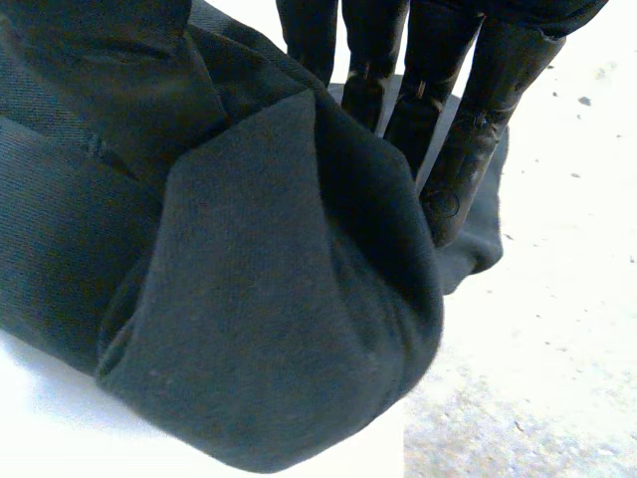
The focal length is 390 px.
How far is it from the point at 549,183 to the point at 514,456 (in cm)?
39.6

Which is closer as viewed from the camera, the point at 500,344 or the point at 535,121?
the point at 535,121

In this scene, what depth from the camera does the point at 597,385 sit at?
1.657ft

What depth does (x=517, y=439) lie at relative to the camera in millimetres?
553

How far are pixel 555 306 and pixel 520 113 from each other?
24.3cm

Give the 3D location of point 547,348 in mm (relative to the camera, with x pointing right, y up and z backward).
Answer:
(303, -146, -506)

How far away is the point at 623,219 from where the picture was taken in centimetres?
44.8

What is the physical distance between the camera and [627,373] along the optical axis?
493mm

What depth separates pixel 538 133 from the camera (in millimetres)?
443

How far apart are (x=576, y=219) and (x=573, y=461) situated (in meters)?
0.350

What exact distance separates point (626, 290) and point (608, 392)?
14.4 cm

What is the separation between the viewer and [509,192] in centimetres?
46.6

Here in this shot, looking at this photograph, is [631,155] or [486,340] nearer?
[631,155]

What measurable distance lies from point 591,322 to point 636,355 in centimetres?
6.8

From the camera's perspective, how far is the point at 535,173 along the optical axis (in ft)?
1.492

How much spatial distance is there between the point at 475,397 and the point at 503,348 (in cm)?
8.7

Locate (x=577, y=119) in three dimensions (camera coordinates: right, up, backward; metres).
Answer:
(0.292, 0.129, -0.432)

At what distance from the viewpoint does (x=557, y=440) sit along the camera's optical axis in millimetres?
539

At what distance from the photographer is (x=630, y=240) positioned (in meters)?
0.452

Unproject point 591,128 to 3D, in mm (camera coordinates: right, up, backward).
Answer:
(307, 119, -431)
